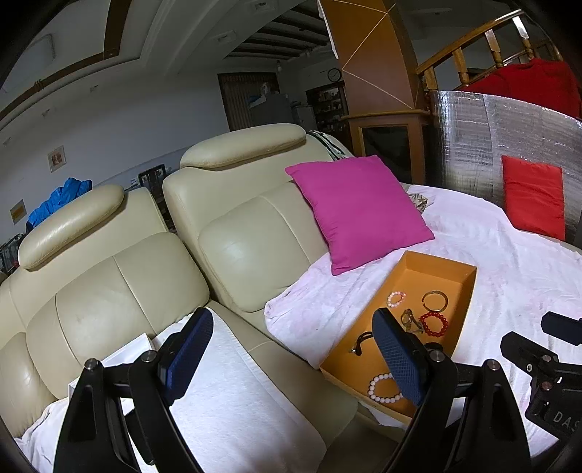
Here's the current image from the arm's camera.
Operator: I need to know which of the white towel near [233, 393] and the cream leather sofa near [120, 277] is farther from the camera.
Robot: As for the white towel near [233, 393] and the cream leather sofa near [120, 277], the farther away is the cream leather sofa.
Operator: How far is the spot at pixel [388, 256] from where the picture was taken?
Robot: From the lens, the spot at pixel [388, 256] is about 618 millimeters away.
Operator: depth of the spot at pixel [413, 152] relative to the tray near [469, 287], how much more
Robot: The distance from the camera to the spot at pixel [413, 152] exceeds that to the tray near [469, 287] by 558 millimeters.
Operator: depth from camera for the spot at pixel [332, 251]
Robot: Along the camera's viewing axis, the spot at pixel [332, 251] is 629 millimeters out.
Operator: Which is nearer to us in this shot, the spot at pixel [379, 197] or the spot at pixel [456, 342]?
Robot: Between the spot at pixel [379, 197] and the spot at pixel [456, 342], the one closer to the camera is the spot at pixel [456, 342].
